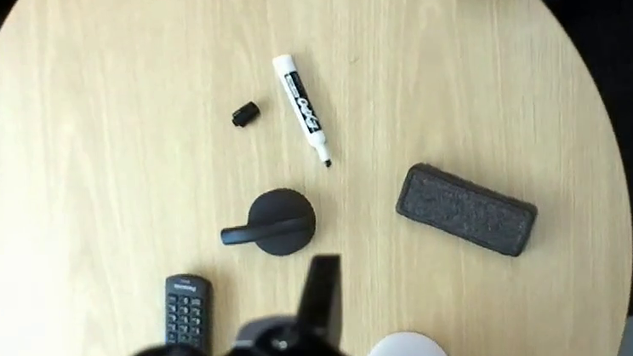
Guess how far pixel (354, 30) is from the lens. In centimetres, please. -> About 61 cm.
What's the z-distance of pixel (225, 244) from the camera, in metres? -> 0.62 m.
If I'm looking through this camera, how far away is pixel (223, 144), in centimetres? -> Roughly 67 cm.
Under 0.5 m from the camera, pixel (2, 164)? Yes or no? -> No
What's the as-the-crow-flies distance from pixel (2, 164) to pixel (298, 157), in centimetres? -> ~36 cm
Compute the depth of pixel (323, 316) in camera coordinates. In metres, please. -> It's 0.13 m away.
